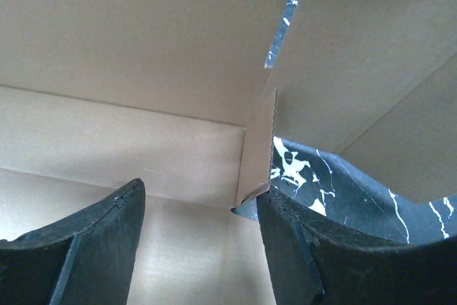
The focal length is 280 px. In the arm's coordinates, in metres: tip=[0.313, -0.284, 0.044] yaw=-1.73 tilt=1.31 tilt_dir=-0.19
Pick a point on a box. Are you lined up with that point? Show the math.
Box: pixel (103, 92)
Where the gripper would land if it went straight down: (195, 201)
Error right in the image ≈ -0.064 m
Error up in the image ≈ 0.070 m
Image right, in the arm's axes = (cos(yaw), sin(yaw)) = (cos(-1.73), sin(-1.73)) = (-0.159, -0.987)
Image up, in the arm's axes = (-sin(yaw), cos(yaw)) = (0.987, -0.159)
Move = error right · image right + error up · image up = -0.064 · (-0.159, -0.987) + 0.070 · (0.987, -0.159) = (0.079, 0.052) m
Goal = tip + move = (0.313, -0.284) + (0.079, 0.052) = (0.392, -0.232) m
Length of the move = √(0.079² + 0.052²) = 0.095 m
Lined up (within 0.02 m)? 0.095 ≥ 0.02, so no
